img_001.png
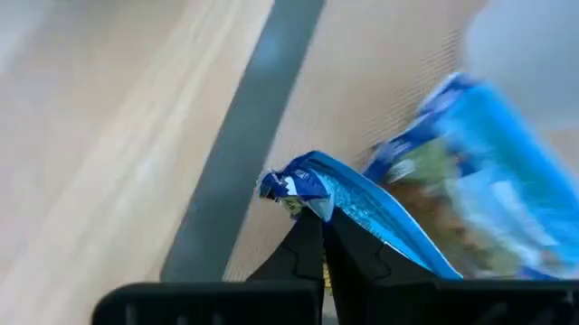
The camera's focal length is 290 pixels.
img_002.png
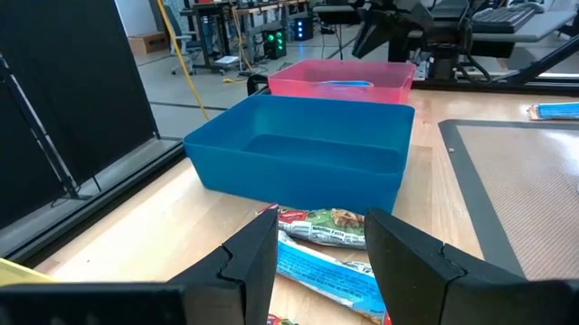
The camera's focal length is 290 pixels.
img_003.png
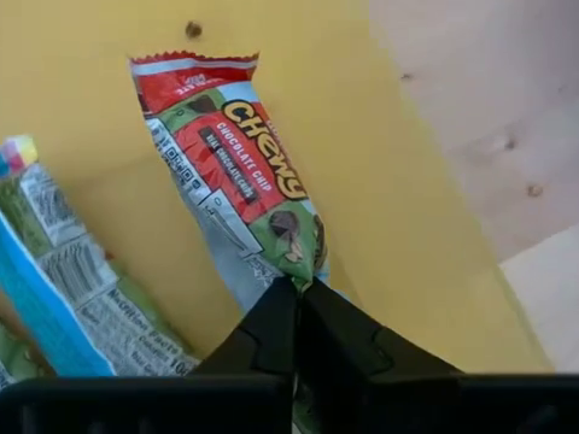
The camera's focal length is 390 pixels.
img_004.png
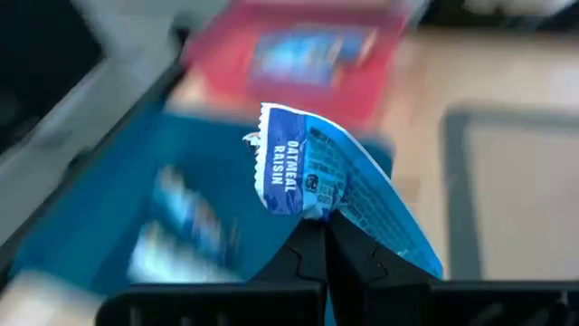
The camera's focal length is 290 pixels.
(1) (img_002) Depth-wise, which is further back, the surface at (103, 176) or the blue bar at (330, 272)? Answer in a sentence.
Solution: The farther one is the surface at (103, 176).
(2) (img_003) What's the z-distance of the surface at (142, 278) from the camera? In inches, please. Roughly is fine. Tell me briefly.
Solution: 5 inches from the camera.
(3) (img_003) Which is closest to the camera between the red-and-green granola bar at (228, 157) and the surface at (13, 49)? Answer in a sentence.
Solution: The closer one is the red-and-green granola bar at (228, 157).
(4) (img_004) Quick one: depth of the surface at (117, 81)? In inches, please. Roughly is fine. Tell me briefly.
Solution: 70 inches.
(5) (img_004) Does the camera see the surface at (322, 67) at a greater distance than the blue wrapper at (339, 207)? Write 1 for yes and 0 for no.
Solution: 1
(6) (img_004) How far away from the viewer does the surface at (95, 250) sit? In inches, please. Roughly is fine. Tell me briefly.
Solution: About 11 inches.
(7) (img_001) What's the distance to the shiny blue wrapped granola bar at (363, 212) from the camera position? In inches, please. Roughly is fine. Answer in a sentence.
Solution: The depth is 5 inches.
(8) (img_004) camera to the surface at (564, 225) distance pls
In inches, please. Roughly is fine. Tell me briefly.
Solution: 10 inches or so.
